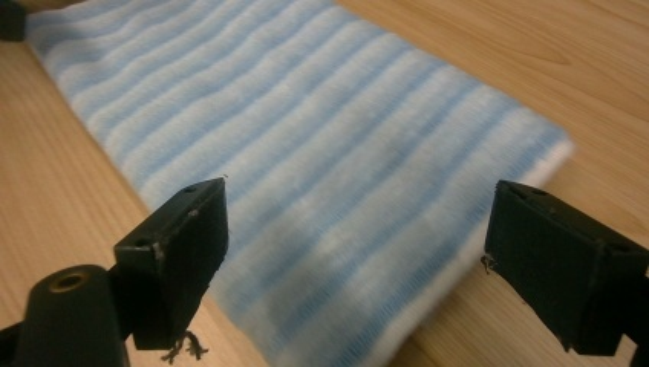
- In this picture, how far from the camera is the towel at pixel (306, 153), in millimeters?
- 150 millimeters
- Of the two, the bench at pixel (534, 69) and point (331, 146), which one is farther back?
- the bench at pixel (534, 69)
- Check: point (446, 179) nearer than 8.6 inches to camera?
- yes
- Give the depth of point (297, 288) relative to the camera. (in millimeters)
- 127 millimeters
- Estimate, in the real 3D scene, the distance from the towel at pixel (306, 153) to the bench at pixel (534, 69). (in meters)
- 0.131 meters
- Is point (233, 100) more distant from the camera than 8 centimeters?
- yes
